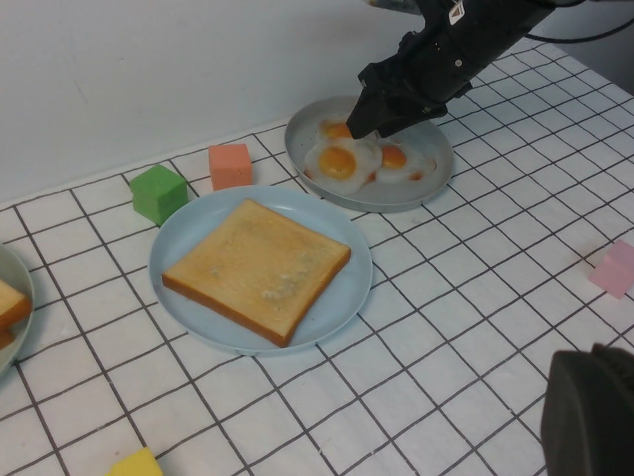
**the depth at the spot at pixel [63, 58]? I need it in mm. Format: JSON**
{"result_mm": 504}

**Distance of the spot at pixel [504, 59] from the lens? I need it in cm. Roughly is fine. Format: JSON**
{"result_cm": 87}

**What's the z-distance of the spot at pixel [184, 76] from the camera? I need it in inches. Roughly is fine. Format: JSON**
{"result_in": 23}

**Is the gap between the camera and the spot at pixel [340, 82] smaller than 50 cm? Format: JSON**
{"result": false}

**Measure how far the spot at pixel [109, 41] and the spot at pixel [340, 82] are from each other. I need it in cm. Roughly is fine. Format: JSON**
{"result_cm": 28}

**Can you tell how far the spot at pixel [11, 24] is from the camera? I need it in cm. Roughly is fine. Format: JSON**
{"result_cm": 46}

